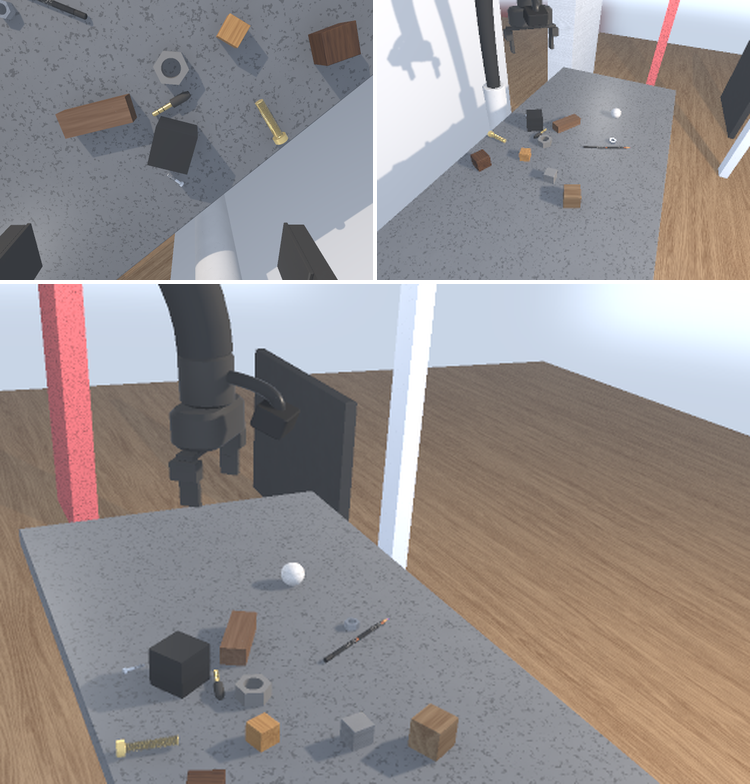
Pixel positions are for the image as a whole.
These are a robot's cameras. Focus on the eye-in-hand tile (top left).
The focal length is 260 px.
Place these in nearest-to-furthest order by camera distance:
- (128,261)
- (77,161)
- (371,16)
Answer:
1. (371,16)
2. (77,161)
3. (128,261)

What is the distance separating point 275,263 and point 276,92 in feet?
1.752

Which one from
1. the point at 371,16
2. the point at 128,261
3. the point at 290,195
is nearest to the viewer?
the point at 371,16

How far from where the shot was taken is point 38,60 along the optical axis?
13.54 inches

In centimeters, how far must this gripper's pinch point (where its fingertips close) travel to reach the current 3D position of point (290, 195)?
83.8

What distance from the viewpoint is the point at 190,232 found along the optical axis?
3.780 ft

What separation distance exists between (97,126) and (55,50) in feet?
0.361

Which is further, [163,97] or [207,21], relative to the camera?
[163,97]

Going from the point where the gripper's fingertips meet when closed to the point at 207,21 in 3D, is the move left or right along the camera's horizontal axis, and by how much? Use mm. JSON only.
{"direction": "right", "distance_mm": 37}

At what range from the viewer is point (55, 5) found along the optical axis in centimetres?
31.6

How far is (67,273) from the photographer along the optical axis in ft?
1.514

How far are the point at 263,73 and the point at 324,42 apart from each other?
7.7cm

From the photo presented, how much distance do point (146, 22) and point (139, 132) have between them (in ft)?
0.466

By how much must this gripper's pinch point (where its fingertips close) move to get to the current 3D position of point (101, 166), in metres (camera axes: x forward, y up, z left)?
(0.292, 0.000, 0.116)

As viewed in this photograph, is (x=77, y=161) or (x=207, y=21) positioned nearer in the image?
(x=207, y=21)

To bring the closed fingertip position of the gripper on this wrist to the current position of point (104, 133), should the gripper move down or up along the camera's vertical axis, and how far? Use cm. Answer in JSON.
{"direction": "up", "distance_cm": 4.9}

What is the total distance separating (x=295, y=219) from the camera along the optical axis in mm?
760

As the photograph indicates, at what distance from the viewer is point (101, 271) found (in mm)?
458

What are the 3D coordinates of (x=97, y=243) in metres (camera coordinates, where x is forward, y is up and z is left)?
(0.439, -0.172, 0.148)

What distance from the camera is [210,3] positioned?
317 millimetres

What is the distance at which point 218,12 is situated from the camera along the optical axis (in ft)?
1.050

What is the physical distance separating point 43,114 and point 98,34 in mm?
137

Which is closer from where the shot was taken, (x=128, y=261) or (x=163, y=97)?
(x=163, y=97)

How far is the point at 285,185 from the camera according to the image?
2.972 ft

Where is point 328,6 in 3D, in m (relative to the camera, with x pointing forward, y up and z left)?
(0.315, 0.159, -0.169)

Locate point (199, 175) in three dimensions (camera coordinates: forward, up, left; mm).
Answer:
(393, -52, -20)

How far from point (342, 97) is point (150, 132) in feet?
0.861
